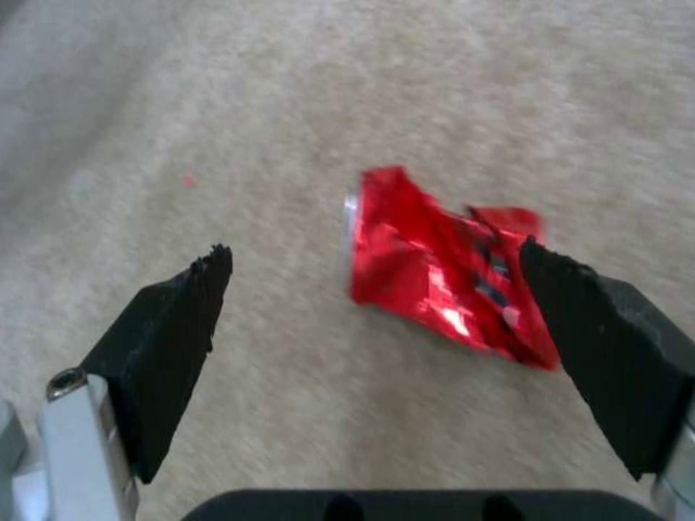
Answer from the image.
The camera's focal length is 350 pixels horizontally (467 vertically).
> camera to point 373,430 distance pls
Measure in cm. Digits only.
19.9
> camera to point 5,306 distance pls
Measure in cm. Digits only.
31.0
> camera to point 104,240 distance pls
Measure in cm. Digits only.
30.8
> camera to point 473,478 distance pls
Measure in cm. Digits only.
17.7
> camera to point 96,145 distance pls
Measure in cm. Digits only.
35.6
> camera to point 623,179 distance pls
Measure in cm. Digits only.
21.2
